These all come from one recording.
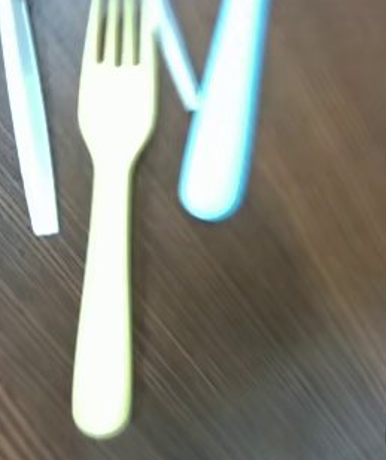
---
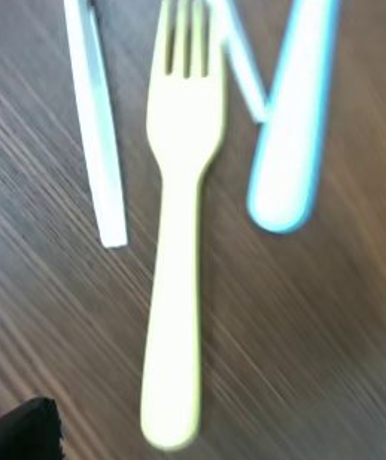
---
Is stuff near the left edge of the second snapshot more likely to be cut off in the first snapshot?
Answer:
Yes.
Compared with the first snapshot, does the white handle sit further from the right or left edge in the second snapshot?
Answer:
Left.
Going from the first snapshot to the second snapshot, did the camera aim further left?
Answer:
Yes.
